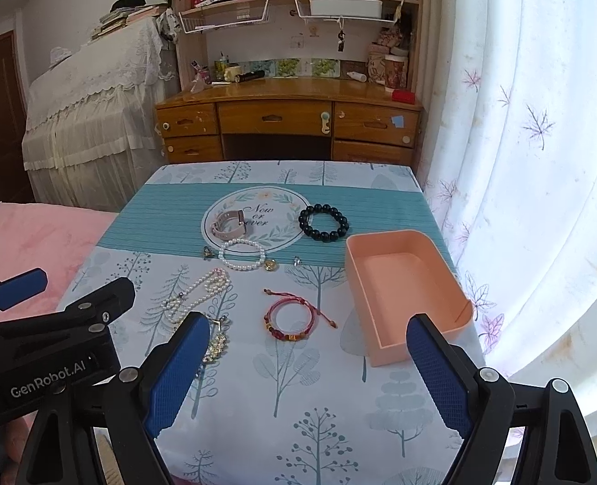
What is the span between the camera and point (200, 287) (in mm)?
386

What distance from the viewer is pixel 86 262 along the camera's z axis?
1.405 ft

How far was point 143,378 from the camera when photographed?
0.222 feet

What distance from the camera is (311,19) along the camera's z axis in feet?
3.09

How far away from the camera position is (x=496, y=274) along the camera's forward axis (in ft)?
1.39

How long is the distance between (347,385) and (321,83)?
130.5 cm

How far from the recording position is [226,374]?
288 mm

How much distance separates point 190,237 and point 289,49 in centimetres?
137.7

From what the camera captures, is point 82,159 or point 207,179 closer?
point 207,179

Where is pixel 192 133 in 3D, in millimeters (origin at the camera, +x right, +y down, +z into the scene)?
(-502, -510, 1175)

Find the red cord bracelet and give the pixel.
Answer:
(294, 318)

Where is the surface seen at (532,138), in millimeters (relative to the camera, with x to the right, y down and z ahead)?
(348, -158, 286)

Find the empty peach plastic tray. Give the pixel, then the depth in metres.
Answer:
(404, 291), 0.364 metres

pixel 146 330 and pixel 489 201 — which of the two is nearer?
pixel 146 330

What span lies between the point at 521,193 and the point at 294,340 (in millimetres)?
409

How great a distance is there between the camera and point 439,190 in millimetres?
782

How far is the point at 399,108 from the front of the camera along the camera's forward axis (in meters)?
0.93

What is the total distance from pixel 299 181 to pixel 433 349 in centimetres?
54.3

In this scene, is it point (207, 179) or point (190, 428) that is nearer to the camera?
point (190, 428)
